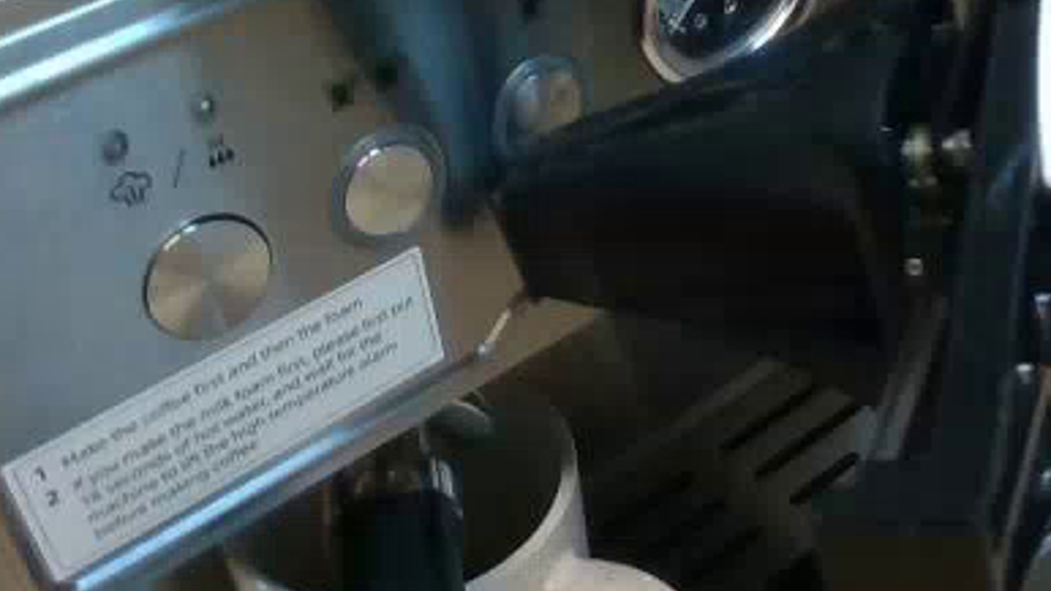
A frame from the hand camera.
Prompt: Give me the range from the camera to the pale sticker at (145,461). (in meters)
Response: Roughly 0.241 m

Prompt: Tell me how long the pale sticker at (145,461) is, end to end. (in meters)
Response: Roughly 0.068 m

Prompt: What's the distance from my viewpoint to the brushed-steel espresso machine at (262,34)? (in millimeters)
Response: Roughly 221 mm

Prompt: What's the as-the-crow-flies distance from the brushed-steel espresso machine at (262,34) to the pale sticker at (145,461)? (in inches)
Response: Roughly 2.6 in

